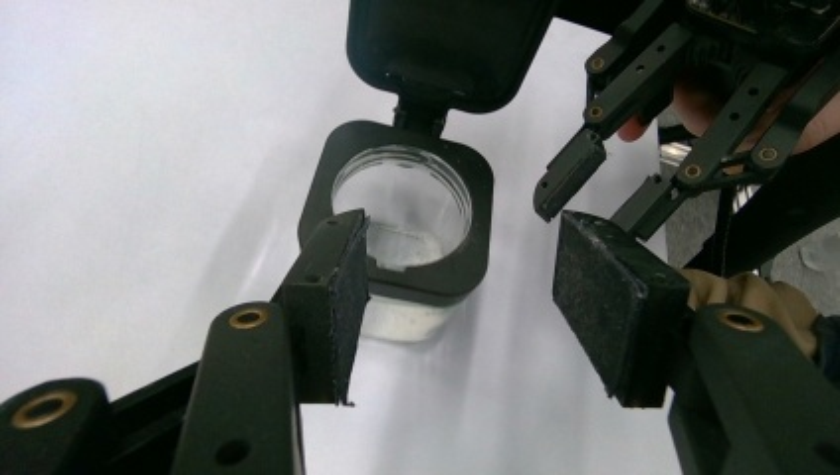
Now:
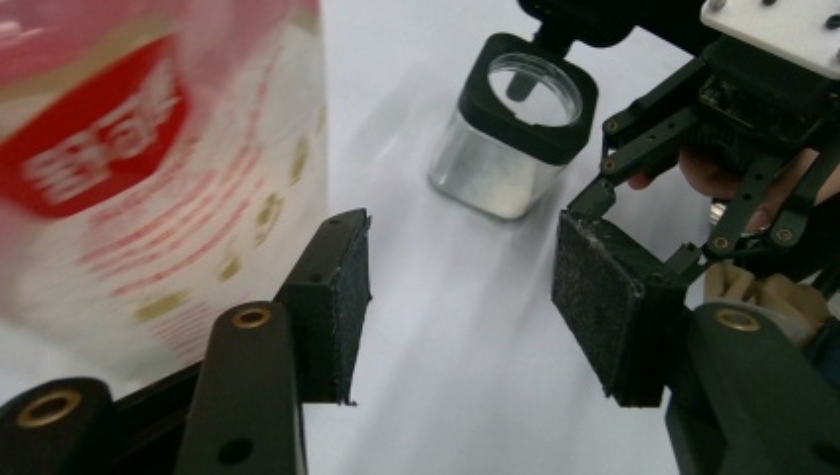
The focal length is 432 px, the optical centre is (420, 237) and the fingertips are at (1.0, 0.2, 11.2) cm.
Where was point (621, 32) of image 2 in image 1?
[513, 82]
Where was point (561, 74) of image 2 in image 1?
[439, 161]
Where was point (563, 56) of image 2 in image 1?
[439, 133]
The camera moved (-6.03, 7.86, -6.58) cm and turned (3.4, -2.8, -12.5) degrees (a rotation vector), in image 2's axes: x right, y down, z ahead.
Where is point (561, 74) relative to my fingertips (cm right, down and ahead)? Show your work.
Match in image 1: (439, 161)
Lens distortion: small
With the camera's turn undone = (439, 161) rotated by (-3.4, 2.8, 12.5) degrees = (473, 195)
Shift in y = 195 − 74 = 121 px
Pixels from centre = 195 − 237 = -42 px
Depth = (focal length × move down − pixels from centre × move ahead) ÷ shift = (432 × 7.86 − (-42) × (-6.58)) ÷ 121 = (3395.52 − 276.36) ÷ 121 = 3119.16 ÷ 121 = 25.8 cm
Right of the camera ≈ 8.5 cm
Down from the camera ≈ -9.9 cm
From the fingertips = (right, down, depth) − fingertips = (8.5, -9.9, 25.8) − (1.0, 0.2, 11.2) = (7.5, -10.1, 14.6) cm
Between the fingers? no
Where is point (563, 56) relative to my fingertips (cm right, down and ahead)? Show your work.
Match in image 1: (439, 133)
Lens distortion: small
With the camera's turn undone = (439, 133) rotated by (-3.4, 2.8, 12.5) degrees = (479, 168)
Shift in y = 168 − 56 = 112 px
Pixels from centre = 168 − 237 = -69 px
Depth = (focal length × move down − pixels from centre × move ahead) ÷ shift = (432 × 7.86 − (-69) × (-6.58)) ÷ 112 = (3395.52 − 454.02) ÷ 112 = 2941.5 ÷ 112 = 26.3 cm
Right of the camera ≈ 8.8 cm
Down from the camera ≈ -11.2 cm
From the fingertips = (right, down, depth) − fingertips = (8.8, -11.2, 26.3) − (1.0, 0.2, 11.2) = (7.8, -11.4, 15.1) cm
Between the fingers? no
